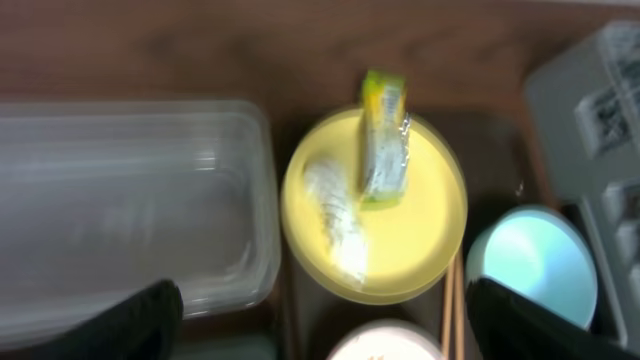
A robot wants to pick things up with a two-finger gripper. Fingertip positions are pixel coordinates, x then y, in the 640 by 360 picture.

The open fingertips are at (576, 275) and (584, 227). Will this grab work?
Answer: No

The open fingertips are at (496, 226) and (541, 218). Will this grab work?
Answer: No

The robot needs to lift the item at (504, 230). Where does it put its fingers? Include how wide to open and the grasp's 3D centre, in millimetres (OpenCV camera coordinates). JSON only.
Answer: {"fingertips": [[521, 250], [529, 202]], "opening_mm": 55, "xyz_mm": [216, 48, 342]}

